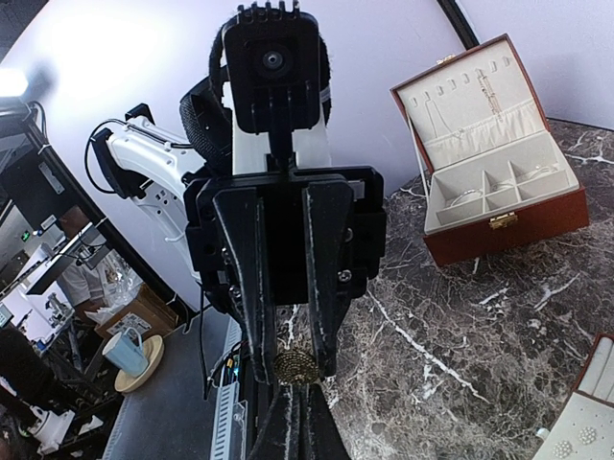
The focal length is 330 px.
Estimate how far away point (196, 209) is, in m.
0.156
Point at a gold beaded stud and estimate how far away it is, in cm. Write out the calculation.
Location: (295, 366)
Endpoints: (274, 367), (317, 367)
Size in pixels = 317 − 274 = 43 px
Actual size ≈ 1.3 cm
Distance from the camera = focal length × actual size ÷ size in pixels = 330 × 1.3 ÷ 43 = 10.0 cm
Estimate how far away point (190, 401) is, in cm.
54.0
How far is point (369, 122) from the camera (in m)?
0.720
